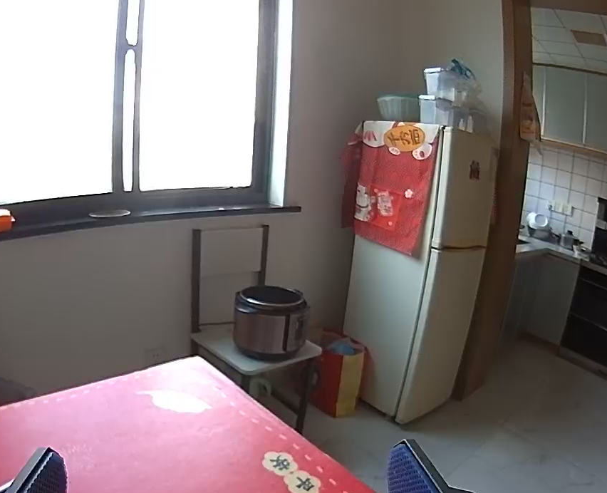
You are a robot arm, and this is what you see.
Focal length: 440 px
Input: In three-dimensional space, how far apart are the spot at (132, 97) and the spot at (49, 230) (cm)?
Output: ~59.3 centimetres
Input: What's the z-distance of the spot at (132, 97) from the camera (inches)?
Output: ~58.7 inches
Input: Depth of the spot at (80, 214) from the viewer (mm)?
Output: ~1407 millimetres
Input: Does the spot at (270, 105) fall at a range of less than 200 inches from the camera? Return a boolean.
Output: True
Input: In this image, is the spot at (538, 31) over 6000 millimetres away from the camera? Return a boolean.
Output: False
